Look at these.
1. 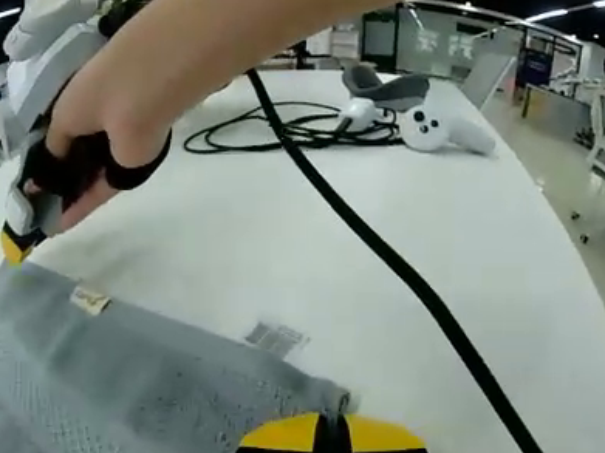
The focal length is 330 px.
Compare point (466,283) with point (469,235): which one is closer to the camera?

point (466,283)

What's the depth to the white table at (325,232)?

approximately 23.4 centimetres

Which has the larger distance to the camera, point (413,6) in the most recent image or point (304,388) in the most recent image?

point (413,6) in the most recent image

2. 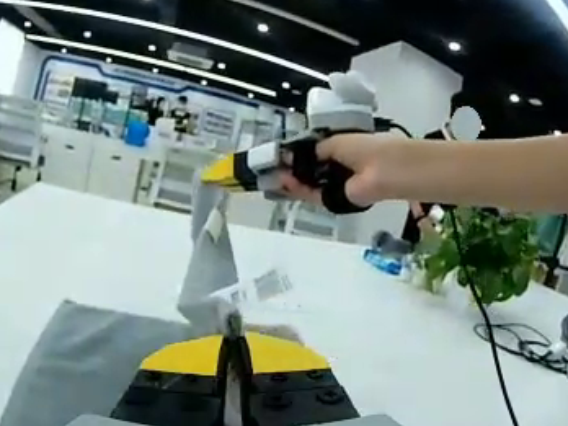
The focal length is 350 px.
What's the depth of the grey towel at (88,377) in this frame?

approximately 30.0 centimetres

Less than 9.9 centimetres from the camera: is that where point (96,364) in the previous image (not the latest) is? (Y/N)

N

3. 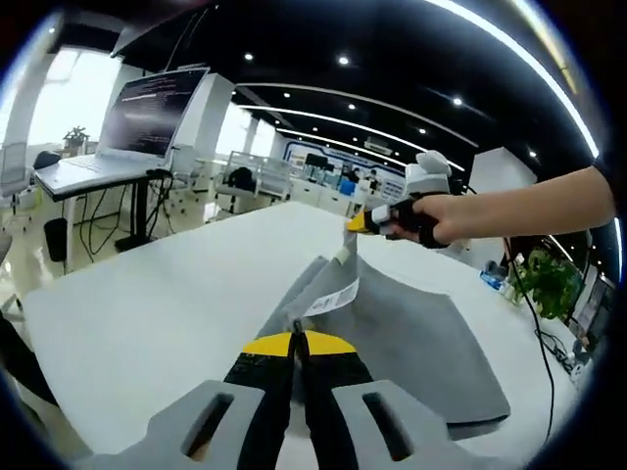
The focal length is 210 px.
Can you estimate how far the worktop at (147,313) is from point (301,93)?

approximately 518.1 centimetres

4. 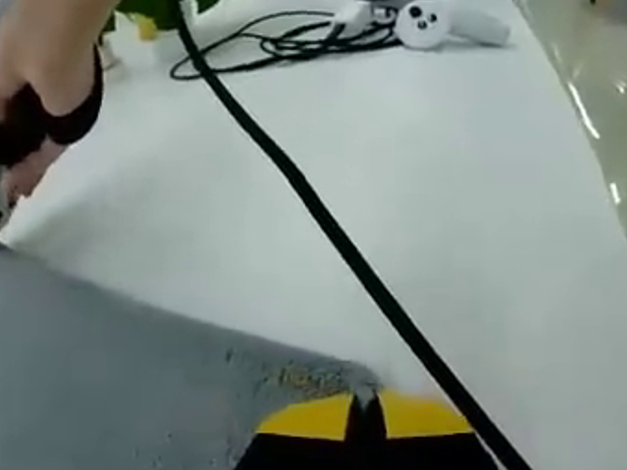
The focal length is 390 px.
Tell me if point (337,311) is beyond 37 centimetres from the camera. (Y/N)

N

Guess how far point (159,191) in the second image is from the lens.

approximately 271.0 centimetres

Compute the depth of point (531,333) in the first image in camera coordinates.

approximately 14.3 centimetres

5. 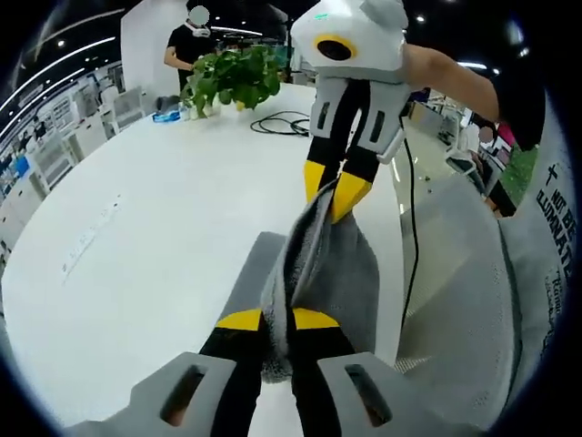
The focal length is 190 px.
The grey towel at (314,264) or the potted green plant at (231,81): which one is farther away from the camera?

the potted green plant

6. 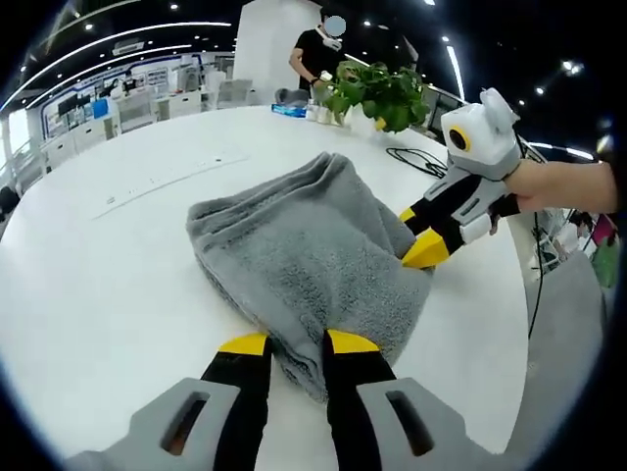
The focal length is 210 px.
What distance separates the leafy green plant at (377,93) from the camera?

approximately 48.6 centimetres

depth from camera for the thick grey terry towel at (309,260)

approximately 13.7 centimetres

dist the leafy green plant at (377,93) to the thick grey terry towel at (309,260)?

approximately 60.8 centimetres

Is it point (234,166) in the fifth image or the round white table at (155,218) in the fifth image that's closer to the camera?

the round white table at (155,218) in the fifth image

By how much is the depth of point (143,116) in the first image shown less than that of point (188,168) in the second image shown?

267.8 centimetres

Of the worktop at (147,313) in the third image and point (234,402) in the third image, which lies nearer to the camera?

point (234,402) in the third image

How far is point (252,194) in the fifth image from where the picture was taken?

approximately 36.3 centimetres

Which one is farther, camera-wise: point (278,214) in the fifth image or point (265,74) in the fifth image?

point (265,74) in the fifth image

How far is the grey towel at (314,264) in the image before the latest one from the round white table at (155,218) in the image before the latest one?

approximately 31.1 centimetres

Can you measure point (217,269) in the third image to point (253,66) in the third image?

approximately 452.2 centimetres

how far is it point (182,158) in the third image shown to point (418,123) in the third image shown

approximately 465.0 centimetres

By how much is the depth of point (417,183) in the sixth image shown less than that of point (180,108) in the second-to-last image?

20.2 centimetres

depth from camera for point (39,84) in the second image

approximately 455.4 centimetres

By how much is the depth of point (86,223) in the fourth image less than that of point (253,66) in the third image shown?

278.3 centimetres

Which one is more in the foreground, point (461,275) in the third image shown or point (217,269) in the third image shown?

point (217,269) in the third image shown

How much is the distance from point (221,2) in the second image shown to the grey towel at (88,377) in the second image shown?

approximately 464.9 centimetres

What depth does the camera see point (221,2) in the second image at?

approximately 386.7 centimetres

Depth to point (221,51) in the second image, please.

approximately 490.1 centimetres

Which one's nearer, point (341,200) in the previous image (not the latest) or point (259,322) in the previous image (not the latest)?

point (259,322) in the previous image (not the latest)

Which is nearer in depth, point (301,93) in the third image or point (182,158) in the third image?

point (182,158) in the third image

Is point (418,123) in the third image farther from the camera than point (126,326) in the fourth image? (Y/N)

Y

